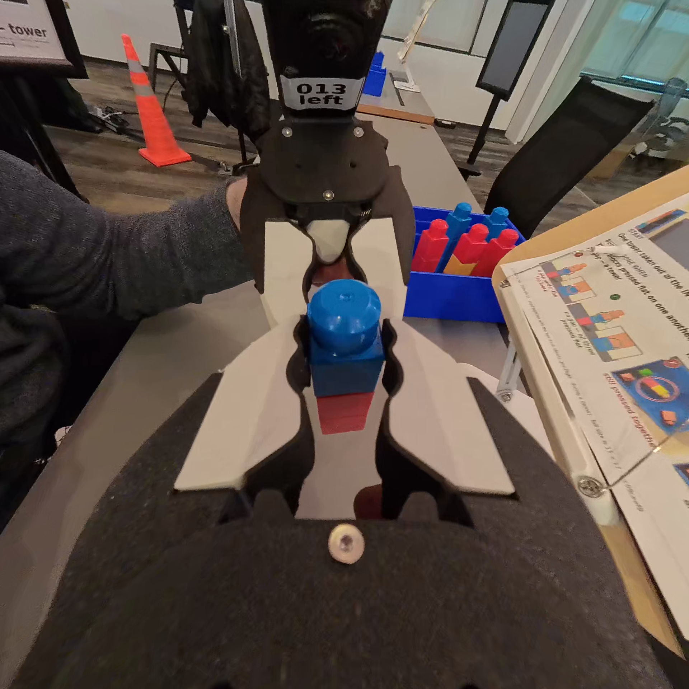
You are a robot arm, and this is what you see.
The camera sees the surface at [467, 18] at a depth of 3.503 m.
Relative to the surface at [191, 186], the surface at [140, 134] is further back by 0.378 m.
Along the camera's viewing axis, the surface at [379, 470] is 0.078 m out.
